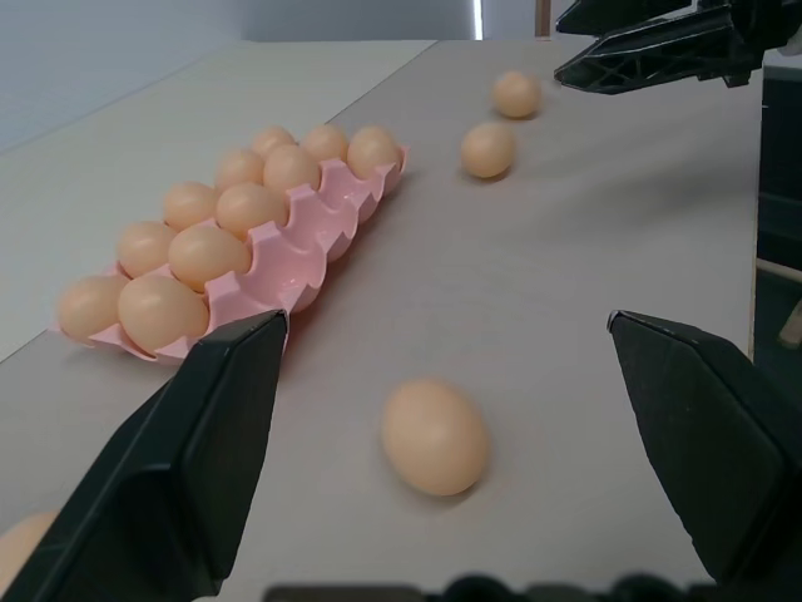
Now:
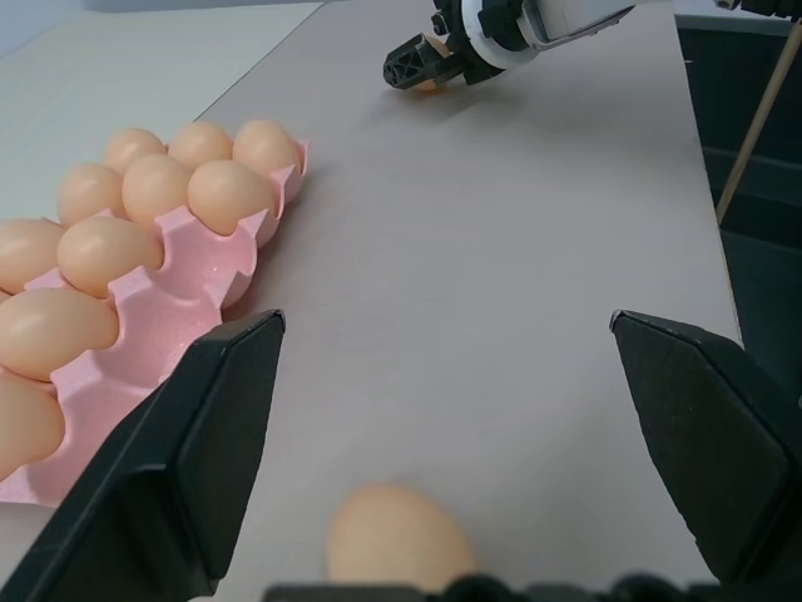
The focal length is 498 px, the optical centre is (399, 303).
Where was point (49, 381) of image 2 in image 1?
[202, 290]
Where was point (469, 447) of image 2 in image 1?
[501, 376]
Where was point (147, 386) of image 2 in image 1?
[267, 304]
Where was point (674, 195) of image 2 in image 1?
[720, 215]
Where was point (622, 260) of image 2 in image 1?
[658, 261]
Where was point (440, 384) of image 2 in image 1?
[486, 333]
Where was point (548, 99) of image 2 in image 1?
[622, 131]
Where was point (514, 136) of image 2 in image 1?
[585, 158]
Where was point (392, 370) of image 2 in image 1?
[450, 320]
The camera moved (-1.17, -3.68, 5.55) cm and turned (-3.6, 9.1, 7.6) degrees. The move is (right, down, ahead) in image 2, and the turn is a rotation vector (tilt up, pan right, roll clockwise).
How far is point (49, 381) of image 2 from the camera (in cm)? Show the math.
Same point in image 1: (202, 290)
Lens distortion: small
Without the rotation = (202, 290) rotated by (3.6, -9.1, -7.6) degrees = (101, 290)
Disparity in y = 290 − 381 = -91 px
Pixels from centre = 290 − 303 = -13 px
Depth = (focal length × move down − pixels from centre × move ahead) / disparity = (498 × (-3.68) − (-13) × 5.55) / (-91) = (-1832.64 − (-72.15)) / (-91) = -1760.49 / (-91) = 19.3 cm
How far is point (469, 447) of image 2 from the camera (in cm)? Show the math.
Same point in image 1: (501, 376)
Lens distortion: small
Without the rotation = (501, 376) rotated by (3.6, -9.1, -7.6) degrees = (427, 335)
Disparity in y = 335 − 447 = -112 px
Pixels from centre = 335 − 303 = 32 px
Depth = (focal length × move down − pixels from centre × move ahead) / disparity = (498 × (-3.68) − 32 × 5.55) / (-112) = (-1832.64 − 177.6) / (-112) = -2010.24 / (-112) = 17.9 cm
